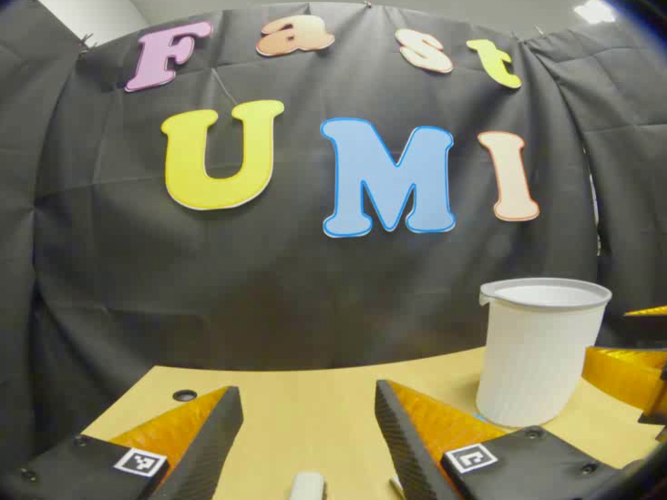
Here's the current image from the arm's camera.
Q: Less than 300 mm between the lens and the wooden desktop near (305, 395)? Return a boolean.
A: False
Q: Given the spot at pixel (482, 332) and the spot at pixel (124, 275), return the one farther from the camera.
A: spot at pixel (482, 332)
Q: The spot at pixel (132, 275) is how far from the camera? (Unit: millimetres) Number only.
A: 652
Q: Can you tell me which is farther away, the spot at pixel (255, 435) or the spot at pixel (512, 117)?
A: spot at pixel (512, 117)
